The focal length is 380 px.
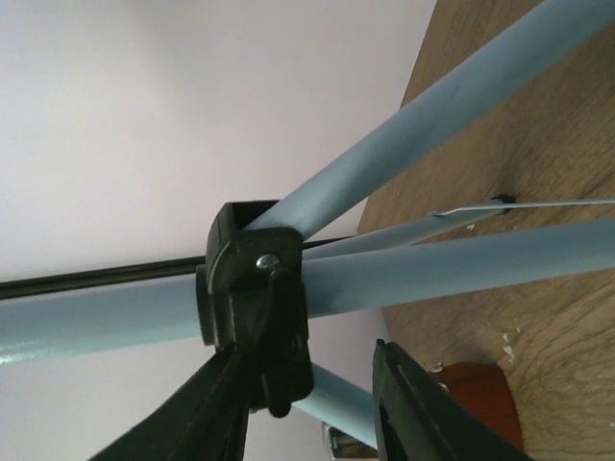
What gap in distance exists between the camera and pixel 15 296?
0.79m

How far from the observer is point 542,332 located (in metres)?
0.34

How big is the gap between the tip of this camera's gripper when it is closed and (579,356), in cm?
31.7

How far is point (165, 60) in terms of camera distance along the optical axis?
446mm

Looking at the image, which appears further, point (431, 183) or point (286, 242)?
point (431, 183)

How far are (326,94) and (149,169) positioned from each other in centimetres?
30.0

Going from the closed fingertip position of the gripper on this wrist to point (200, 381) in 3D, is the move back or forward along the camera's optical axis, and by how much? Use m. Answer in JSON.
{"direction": "back", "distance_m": 0.025}

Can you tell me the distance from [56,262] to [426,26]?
2.607ft

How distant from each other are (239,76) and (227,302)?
451 millimetres

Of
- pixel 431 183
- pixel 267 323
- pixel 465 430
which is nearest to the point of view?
pixel 465 430

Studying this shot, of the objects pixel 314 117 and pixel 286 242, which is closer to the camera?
pixel 286 242

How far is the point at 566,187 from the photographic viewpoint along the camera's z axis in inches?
11.79

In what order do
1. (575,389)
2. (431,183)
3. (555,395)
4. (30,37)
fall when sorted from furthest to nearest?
(431,183) → (30,37) → (555,395) → (575,389)

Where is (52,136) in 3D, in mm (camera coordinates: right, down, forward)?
(-345, -128, 506)

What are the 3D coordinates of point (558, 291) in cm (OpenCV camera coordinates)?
(21.8, 5.3, 31.9)

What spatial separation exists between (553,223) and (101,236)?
72.4 centimetres

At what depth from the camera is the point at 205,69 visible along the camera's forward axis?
466mm

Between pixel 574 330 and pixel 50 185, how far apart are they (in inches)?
27.40

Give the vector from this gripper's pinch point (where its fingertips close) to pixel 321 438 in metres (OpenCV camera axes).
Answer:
(0.028, 0.361, 0.611)

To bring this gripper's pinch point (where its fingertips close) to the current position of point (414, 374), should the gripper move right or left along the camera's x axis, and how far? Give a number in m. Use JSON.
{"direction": "right", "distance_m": 0.020}

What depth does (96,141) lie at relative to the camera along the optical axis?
1.726ft

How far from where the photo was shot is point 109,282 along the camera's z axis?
0.82m

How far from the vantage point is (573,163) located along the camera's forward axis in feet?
0.95

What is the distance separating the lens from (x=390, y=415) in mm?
79

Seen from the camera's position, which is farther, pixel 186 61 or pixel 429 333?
pixel 429 333

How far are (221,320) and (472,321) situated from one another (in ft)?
1.42

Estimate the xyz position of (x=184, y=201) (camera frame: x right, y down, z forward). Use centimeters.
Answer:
(-21.8, -5.3, 67.5)
